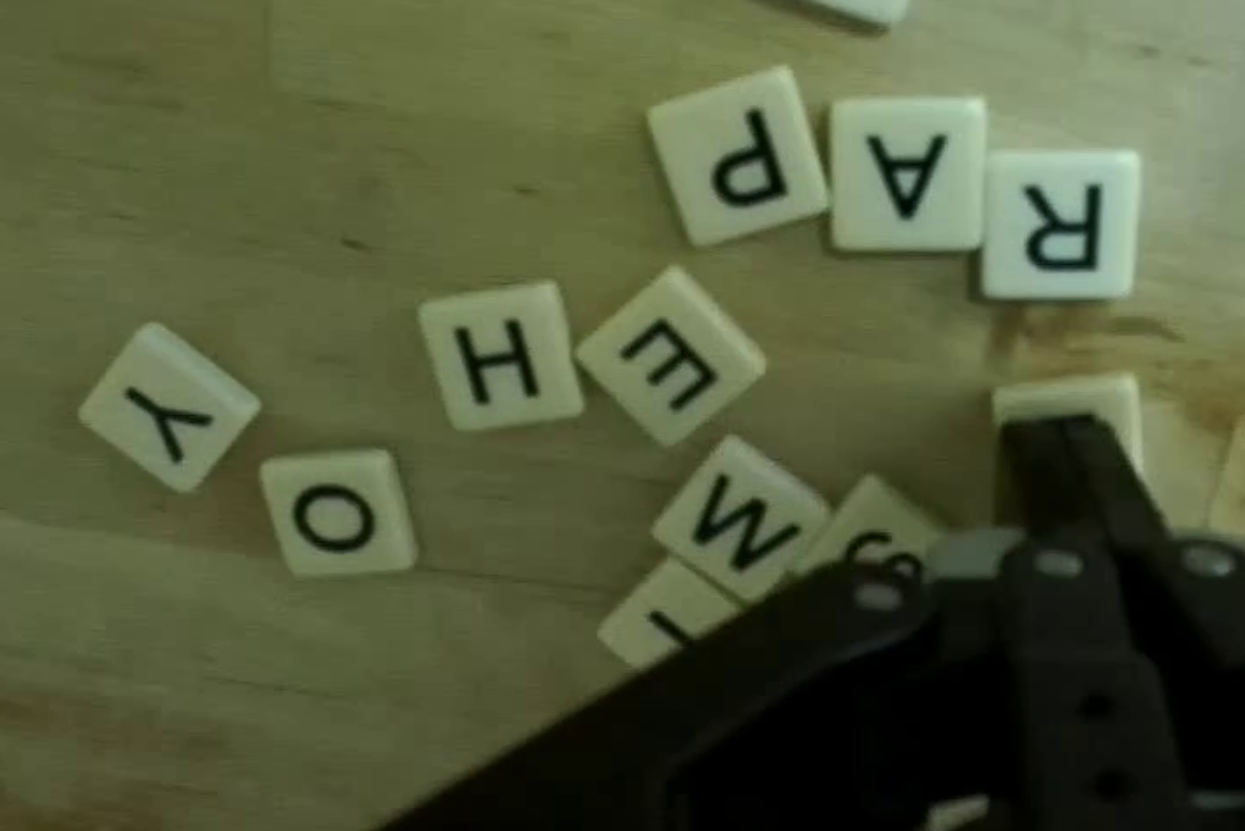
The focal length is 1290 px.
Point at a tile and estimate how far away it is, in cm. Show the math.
Position in the image: (171, 410)
Edges: (110, 365), (225, 451)
Apparent span = sqrt((225 - 110)^2 + (451 - 365)^2) = 144 px
Physical span ≈ 1.9 cm
Distance from the camera = focal length * physical span / apparent span = 1290 * 1.9 / 144 = 17.0 cm
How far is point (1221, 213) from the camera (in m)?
0.16
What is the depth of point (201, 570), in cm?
19.3
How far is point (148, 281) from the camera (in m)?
0.18
